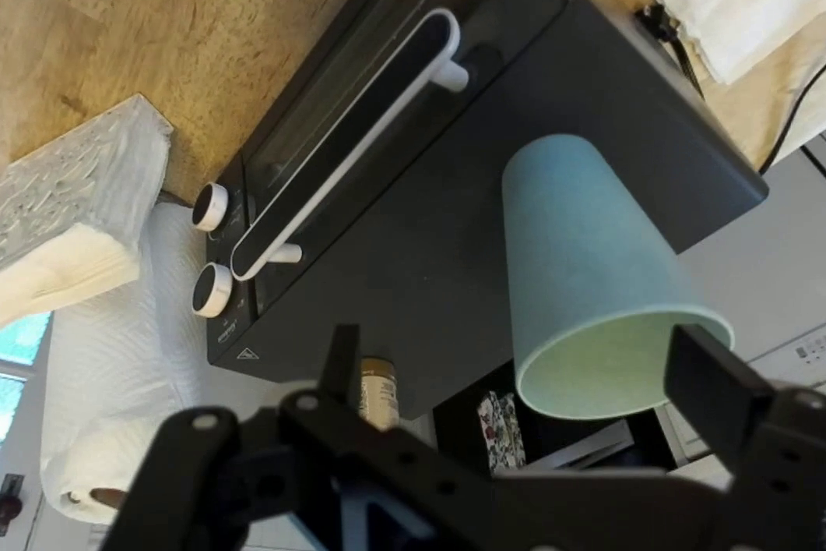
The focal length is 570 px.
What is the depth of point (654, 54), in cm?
33.6
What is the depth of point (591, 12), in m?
0.255
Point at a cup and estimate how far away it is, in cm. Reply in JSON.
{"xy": [592, 263], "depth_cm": 23.2}
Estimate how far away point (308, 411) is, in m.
0.112
